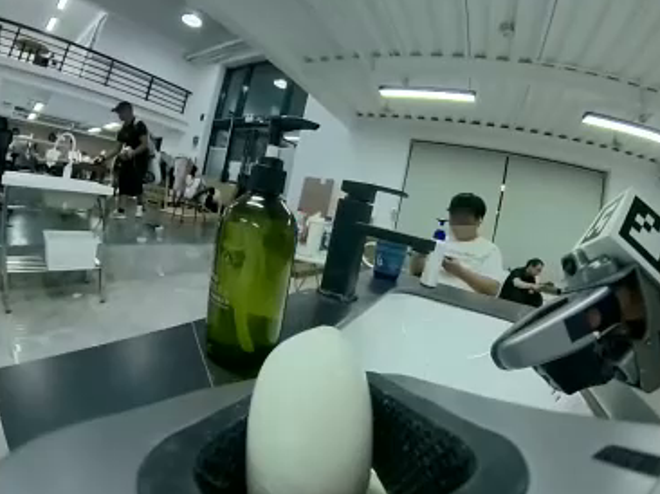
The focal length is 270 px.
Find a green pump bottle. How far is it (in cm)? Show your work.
Location: (253, 267)
Edges: (217, 234), (295, 248)
Span in the image = sqrt((295 - 217)**2 + (248 - 234)**2) = 79 px
Physical span ~ 5.5 cm
Depth = focal length * physical span / span in the image = 270 * 5.5 / 79 = 18.8 cm
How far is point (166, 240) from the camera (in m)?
2.602
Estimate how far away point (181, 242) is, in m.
2.662
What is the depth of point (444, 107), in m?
3.788
